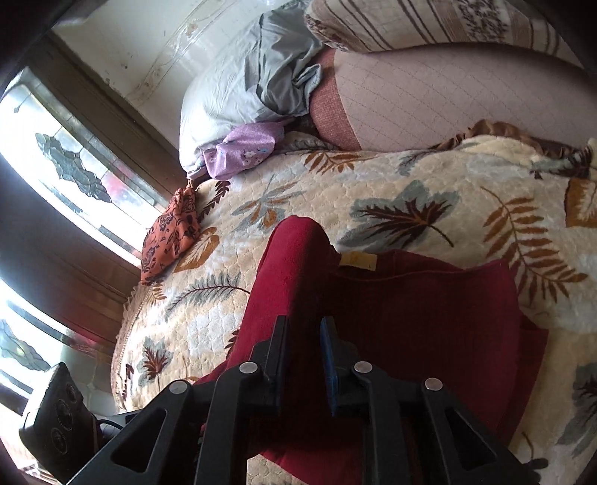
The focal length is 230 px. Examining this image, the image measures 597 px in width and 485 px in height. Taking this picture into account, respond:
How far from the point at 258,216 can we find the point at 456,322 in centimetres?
37.8

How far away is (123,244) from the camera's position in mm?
810

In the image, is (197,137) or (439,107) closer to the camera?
(439,107)

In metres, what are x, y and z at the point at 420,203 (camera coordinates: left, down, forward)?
(-0.162, -0.084, 0.273)

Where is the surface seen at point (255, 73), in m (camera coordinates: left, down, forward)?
(0.101, -0.440, 0.383)

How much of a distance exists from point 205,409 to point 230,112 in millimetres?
609

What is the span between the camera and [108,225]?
0.742 meters

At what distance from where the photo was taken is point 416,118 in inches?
11.66

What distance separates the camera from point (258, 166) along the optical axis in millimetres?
490

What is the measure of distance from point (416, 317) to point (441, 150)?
298 mm

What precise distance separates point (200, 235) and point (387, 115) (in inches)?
18.82

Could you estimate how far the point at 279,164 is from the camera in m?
0.459

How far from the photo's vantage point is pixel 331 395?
0.073 metres

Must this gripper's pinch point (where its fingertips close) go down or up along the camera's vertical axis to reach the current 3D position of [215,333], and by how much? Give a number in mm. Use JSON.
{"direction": "down", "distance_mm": 72}

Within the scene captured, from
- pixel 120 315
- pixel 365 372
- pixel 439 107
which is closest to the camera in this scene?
pixel 365 372

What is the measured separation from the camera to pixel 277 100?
1.264ft

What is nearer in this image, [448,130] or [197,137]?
[448,130]

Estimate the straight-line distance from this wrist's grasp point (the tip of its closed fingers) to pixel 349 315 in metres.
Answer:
0.108

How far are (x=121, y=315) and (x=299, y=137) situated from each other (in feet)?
3.355

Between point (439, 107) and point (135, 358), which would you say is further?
point (135, 358)

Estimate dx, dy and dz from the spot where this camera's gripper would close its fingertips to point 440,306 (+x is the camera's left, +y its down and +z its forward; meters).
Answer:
(-0.126, 0.001, 0.050)

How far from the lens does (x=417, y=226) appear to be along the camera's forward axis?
0.849ft

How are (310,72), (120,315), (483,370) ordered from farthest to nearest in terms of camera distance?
(120,315)
(310,72)
(483,370)

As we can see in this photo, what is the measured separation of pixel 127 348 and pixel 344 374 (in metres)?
0.657

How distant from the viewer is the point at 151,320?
46.2 centimetres

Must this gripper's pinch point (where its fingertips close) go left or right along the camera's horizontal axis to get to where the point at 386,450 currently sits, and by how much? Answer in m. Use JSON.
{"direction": "right", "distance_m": 0.022}

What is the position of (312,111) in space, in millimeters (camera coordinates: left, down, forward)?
(-26, -321, 403)
